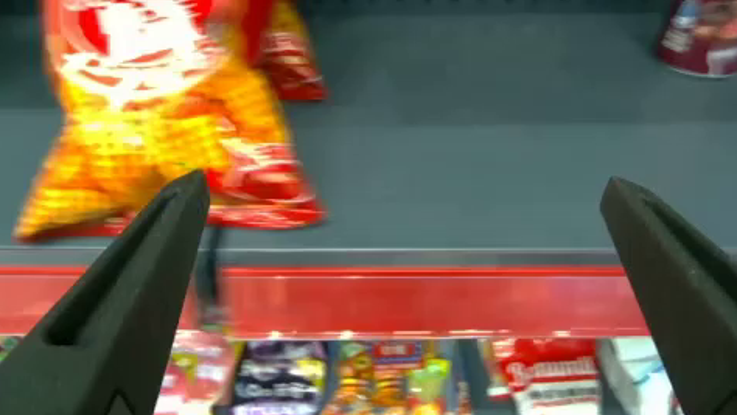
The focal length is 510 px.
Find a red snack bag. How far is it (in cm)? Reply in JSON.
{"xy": [154, 81], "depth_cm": 20.7}
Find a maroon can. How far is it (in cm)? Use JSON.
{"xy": [720, 3], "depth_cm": 29.4}
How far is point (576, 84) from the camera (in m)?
0.32
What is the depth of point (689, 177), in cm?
26.0
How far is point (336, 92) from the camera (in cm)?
31.3
